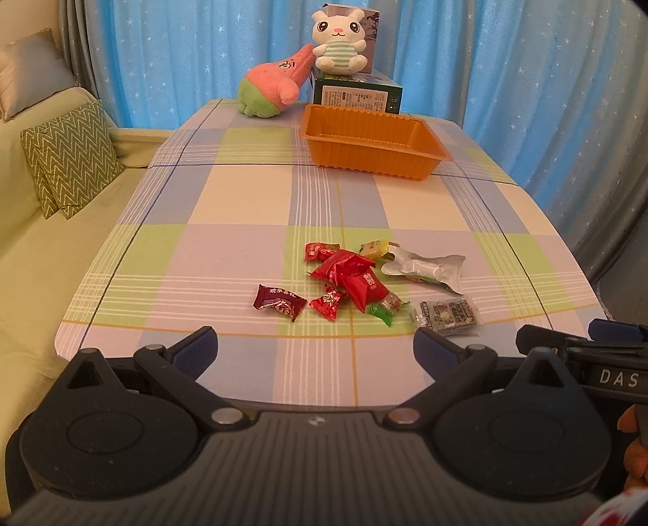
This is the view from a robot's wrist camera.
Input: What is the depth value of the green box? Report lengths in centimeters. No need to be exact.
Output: The depth of the green box is 60cm.
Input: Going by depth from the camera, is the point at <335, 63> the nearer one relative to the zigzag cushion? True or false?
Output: true
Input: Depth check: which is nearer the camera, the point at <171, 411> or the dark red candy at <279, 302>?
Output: Of the point at <171, 411> and the dark red candy at <279, 302>, the one in front from the camera's view is the point at <171, 411>.
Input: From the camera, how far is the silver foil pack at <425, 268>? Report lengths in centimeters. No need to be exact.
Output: Along the camera's viewing axis, the silver foil pack at <425, 268> is 35cm out.
